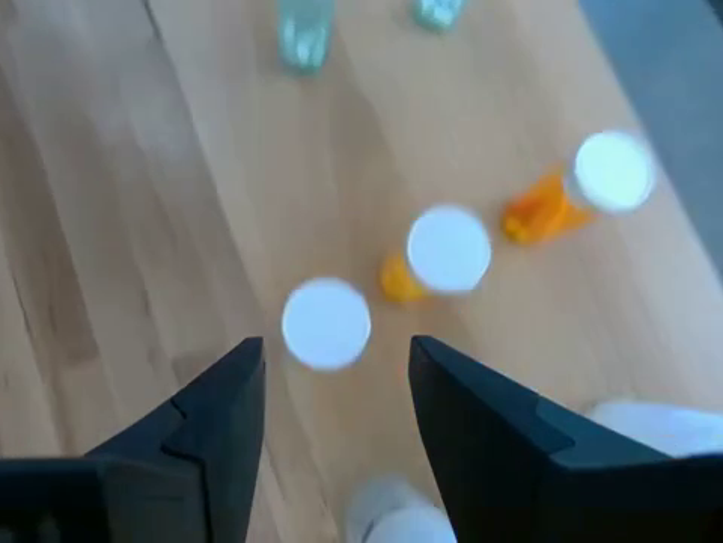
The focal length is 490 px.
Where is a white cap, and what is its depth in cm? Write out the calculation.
Position in the image: (327, 309)
Endpoints: (326, 278), (326, 370)
Size in pixels = 370 - 278 = 92 px
Real size ≈ 2.7 cm
Depth = focal length * real size / size in pixels = 490 * 2.7 / 92 = 14.4 cm
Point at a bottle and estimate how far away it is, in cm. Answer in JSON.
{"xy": [595, 187], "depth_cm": 15.4}
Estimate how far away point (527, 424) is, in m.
0.07
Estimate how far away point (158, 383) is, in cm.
34.4
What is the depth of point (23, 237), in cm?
35.7
